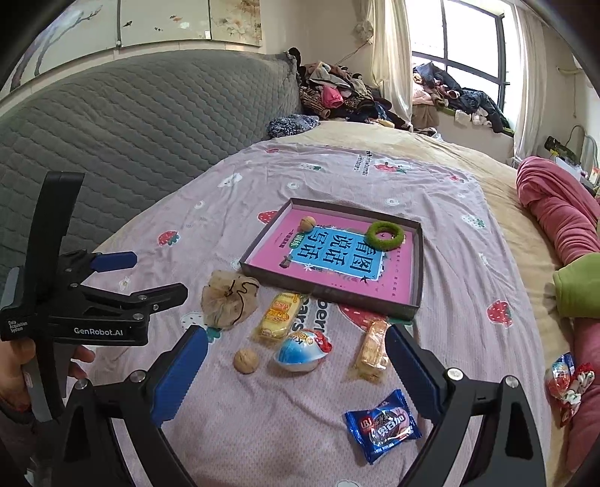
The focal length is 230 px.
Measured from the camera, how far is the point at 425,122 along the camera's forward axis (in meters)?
1.926

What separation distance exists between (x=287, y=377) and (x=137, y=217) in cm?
64.7

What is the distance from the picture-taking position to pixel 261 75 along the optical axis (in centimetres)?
103.6

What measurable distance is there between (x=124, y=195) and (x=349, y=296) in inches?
28.15

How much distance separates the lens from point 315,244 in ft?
1.492

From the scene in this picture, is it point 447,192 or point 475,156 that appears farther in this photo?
point 475,156

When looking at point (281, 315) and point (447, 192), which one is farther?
point (447, 192)

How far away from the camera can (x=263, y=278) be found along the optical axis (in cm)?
38.8

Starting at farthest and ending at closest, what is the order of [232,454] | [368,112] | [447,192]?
[368,112], [447,192], [232,454]

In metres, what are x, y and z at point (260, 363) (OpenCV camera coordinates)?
(-0.049, 0.134, 0.280)

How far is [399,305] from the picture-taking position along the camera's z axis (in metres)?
0.308

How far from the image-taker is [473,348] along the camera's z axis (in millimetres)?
253

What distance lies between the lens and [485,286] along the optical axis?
1.094 ft

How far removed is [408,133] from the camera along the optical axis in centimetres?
123.5

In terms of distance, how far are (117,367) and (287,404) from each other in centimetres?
27.8

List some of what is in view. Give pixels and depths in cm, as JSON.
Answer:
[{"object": "egg-shaped wrapped sweet", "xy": [302, 350], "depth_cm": 24.2}, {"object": "blue cookie packet", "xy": [383, 425], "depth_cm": 18.9}]

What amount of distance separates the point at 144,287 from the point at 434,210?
2.257ft

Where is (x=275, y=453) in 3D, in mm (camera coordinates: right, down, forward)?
(-25, 210, 186)
